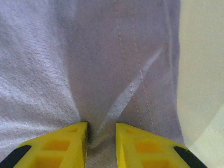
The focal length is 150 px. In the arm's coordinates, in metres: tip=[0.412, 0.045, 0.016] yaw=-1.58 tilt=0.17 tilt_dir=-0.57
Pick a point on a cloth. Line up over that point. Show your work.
Cloth: at (54, 60)
Going straight down, the gripper lands at: (102, 129)
Offset right in the picture: about -0.024 m
Offset up in the picture: about 0.044 m
Picture right, in the arm's axes = (cos(yaw), sin(yaw)) = (cos(-1.58), sin(-1.58)) = (-0.009, -1.000)
Picture up, in the arm's axes = (-sin(yaw), cos(yaw)) = (1.000, -0.009)
Move = offset right * picture right + offset up * picture up = -0.024 * (-0.009, -1.000) + 0.044 * (1.000, -0.009) = (0.044, 0.024) m
Goal = tip + move = (0.412, 0.045) + (0.044, 0.024) = (0.456, 0.069) m
Distance to move = sqrt(0.044^2 + 0.024^2) = 0.050 m
Lined up already (within 0.02 m)? 0.050 >= 0.02, so no
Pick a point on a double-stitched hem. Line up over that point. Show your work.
Double-stitched hem: at (131, 71)
Going straight down, the gripper lands at: (102, 129)
Offset right in the picture: about 0.016 m
Offset up in the picture: about 0.037 m
Picture right, in the arm's axes = (cos(yaw), sin(yaw)) = (cos(-1.58), sin(-1.58)) = (-0.009, -1.000)
Picture up, in the arm's axes = (-sin(yaw), cos(yaw)) = (1.000, -0.009)
Move = offset right * picture right + offset up * picture up = 0.016 * (-0.009, -1.000) + 0.037 * (1.000, -0.009) = (0.037, -0.016) m
Goal = tip + move = (0.412, 0.045) + (0.037, -0.016) = (0.449, 0.029) m
Distance to move = sqrt(0.037^2 + (-0.016)^2) = 0.040 m
Lined up already (within 0.02 m)? 0.040 >= 0.02, so no
